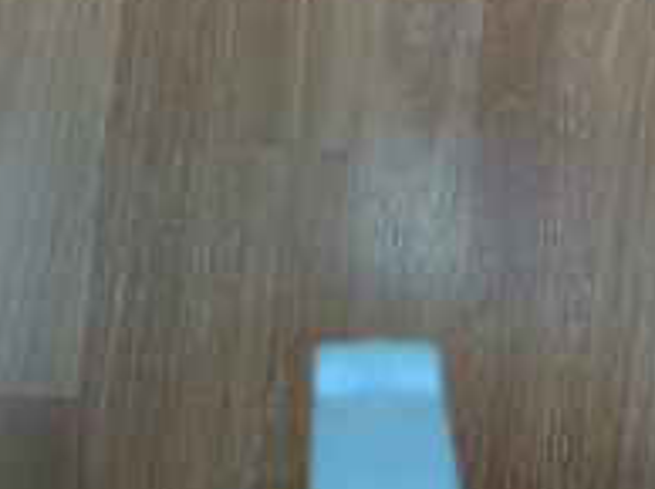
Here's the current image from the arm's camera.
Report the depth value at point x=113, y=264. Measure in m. Estimated at 0.22 m.
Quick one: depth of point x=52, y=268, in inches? I'd estimate 9 in.
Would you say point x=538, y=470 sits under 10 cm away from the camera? No
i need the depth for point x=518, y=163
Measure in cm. It's 23 cm away.
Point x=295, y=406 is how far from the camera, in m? Close to 0.22 m.
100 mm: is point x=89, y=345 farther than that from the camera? Yes
